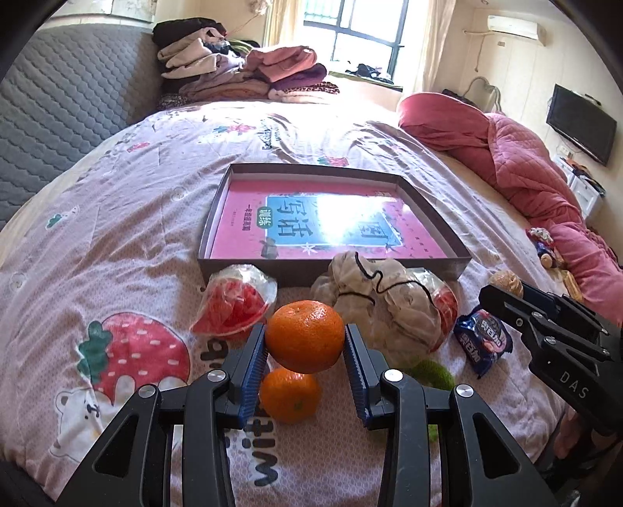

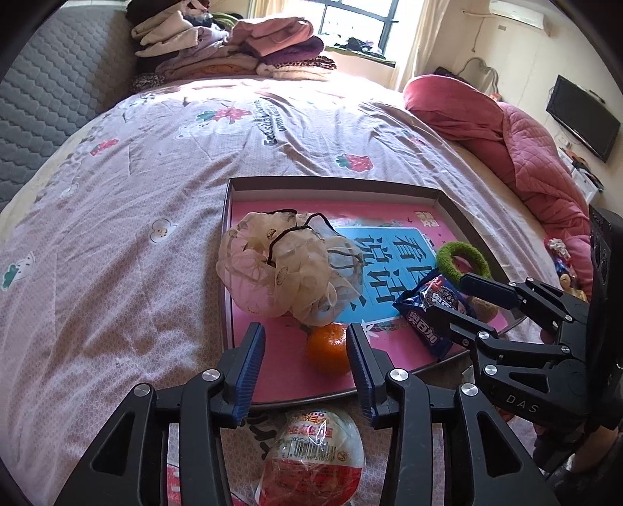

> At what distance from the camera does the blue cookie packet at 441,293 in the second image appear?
Close to 19.1 cm.
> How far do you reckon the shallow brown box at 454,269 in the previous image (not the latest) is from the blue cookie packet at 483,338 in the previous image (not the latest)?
Somewhere around 9.6 cm.
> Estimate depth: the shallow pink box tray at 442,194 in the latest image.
About 31.1 cm from the camera.
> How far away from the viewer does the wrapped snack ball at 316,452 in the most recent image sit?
Maybe 9.1 cm.
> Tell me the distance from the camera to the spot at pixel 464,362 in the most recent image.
Around 17.7 cm.
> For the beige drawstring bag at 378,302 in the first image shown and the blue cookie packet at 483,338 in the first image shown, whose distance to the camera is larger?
Probably the blue cookie packet.
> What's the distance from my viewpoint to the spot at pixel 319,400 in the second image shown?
Somewhere near 12.1 cm.
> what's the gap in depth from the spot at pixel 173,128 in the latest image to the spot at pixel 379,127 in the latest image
Roughly 13.9 cm.
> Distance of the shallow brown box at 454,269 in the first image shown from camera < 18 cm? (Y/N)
N
